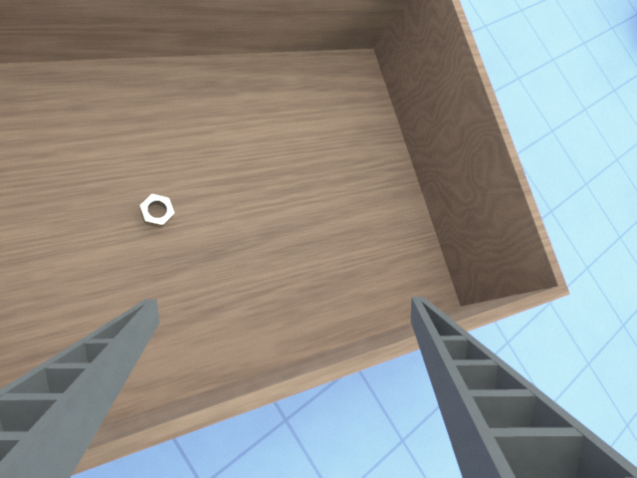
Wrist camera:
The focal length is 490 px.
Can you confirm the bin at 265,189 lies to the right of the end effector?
no
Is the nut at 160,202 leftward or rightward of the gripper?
left
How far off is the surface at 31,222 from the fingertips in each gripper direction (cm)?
11.3 to the left, 0.0 up, 8.2 forward
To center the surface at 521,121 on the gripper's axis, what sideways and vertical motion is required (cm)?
14.9 to the right, 3.0 up
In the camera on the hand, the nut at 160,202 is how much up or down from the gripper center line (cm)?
0.4 up
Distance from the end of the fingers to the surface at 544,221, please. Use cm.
25.3
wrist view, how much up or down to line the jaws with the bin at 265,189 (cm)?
0.4 up
